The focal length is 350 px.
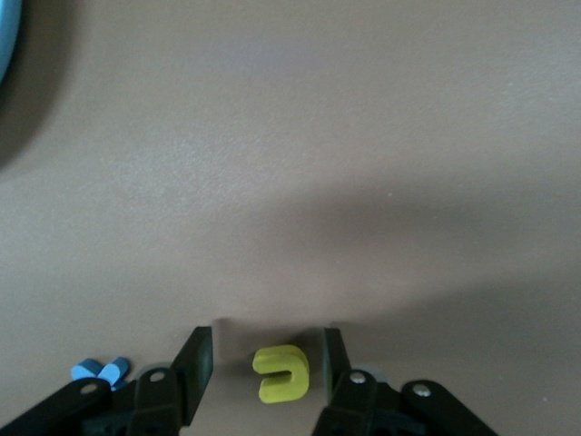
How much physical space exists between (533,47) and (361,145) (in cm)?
8.1

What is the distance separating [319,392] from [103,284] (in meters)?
0.116

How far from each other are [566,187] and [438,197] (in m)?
0.053

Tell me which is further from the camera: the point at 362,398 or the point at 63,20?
the point at 63,20

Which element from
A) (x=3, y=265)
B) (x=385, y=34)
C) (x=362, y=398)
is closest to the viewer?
(x=362, y=398)

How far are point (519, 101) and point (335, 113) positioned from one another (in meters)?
0.078

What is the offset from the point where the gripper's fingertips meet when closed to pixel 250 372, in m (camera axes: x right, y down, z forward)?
(-0.009, 0.013, 0.003)

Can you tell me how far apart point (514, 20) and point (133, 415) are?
0.652 feet

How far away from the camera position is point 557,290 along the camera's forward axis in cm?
15.2

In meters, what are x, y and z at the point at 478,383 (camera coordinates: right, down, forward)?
(0.085, 0.075, 0.158)

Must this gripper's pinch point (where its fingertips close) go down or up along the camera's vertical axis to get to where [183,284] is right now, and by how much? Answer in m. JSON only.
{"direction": "up", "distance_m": 0.029}

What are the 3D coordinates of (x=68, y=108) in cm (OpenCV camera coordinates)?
(-10.6, -5.2, 16.5)

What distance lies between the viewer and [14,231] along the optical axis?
17.1cm

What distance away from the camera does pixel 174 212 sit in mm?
164

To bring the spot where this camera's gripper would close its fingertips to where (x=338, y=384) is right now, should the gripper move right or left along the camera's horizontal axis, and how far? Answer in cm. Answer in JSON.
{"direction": "right", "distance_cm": 2.5}

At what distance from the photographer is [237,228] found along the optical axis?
162mm

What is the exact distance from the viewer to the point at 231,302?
165 mm

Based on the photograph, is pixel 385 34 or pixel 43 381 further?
pixel 43 381

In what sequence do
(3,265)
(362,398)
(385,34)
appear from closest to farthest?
(362,398), (385,34), (3,265)

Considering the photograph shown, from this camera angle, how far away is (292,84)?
6.12 inches

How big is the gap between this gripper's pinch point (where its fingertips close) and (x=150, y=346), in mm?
59

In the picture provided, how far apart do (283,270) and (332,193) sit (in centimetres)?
4.1

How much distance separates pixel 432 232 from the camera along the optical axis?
15.5 cm

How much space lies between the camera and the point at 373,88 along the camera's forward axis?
15.3cm

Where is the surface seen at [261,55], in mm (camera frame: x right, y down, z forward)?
(-14, -73, 156)

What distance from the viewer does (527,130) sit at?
0.149 meters

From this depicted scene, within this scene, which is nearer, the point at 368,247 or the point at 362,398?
the point at 362,398
